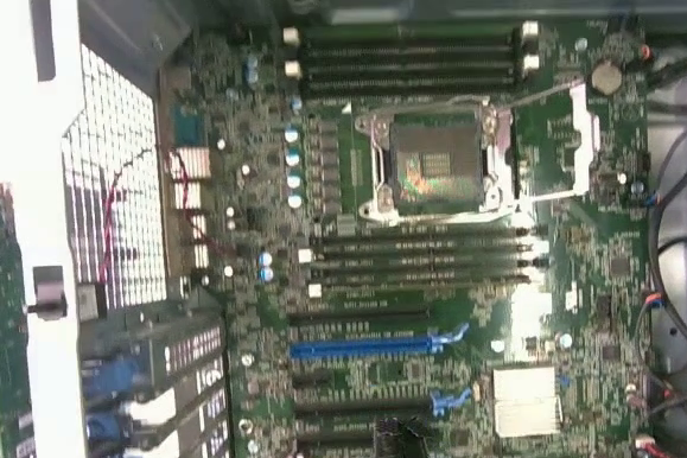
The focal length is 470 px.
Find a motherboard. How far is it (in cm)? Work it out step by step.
Position in the image: (422, 198)
Opposite edges: (210, 257), (645, 248)
Apparent size = √((645 − 210)² + (257 − 248)²) = 435 px
Physical size ≈ 28.6 cm
Depth = focal length × physical size ÷ apparent size = 470 × 28.6 ÷ 435 = 30.9 cm
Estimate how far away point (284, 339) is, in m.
0.305
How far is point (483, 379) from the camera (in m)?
0.311
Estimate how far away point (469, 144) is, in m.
0.301
